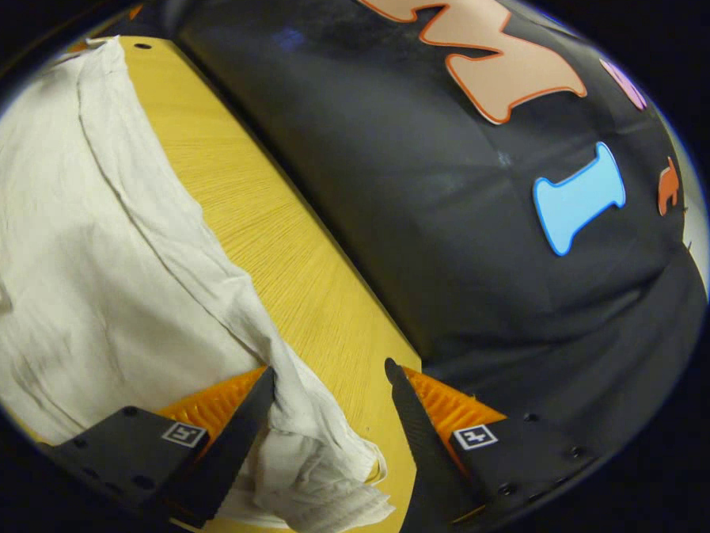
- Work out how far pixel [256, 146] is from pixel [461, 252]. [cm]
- 40.7cm
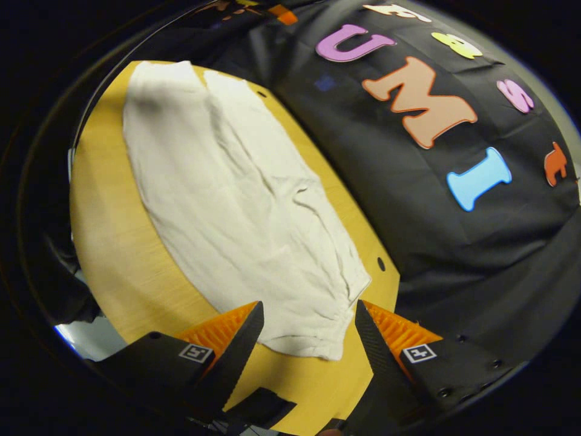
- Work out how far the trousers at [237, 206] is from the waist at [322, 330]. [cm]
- 23.6cm
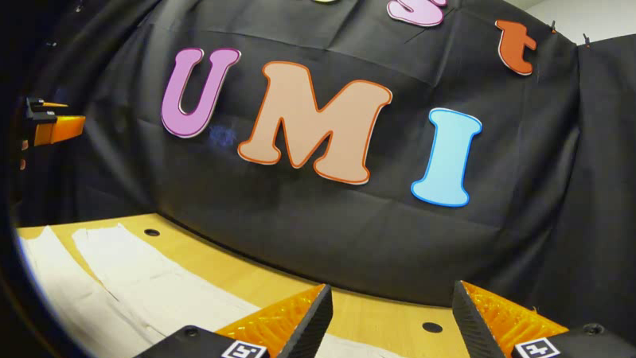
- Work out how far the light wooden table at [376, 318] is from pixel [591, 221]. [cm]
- 80.6cm
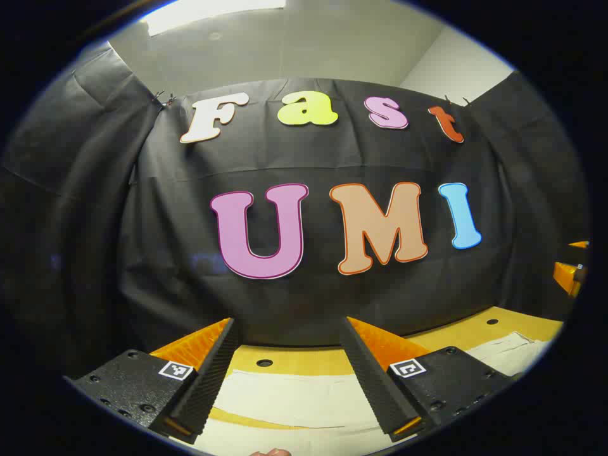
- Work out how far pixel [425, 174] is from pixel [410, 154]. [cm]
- 10.5cm
